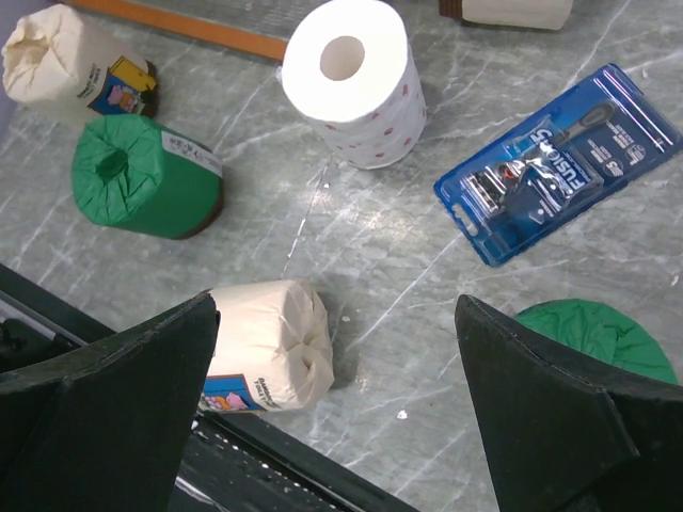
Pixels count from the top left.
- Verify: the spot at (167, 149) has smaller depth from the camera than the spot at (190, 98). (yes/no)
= Yes.
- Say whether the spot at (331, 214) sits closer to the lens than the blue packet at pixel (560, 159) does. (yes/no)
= No.
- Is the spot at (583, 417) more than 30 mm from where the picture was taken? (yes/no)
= Yes.
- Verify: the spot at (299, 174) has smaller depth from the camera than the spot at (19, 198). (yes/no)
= Yes.
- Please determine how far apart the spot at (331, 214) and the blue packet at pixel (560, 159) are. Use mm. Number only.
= 223
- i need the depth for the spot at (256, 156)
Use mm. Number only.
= 482
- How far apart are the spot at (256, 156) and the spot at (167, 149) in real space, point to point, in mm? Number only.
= 111
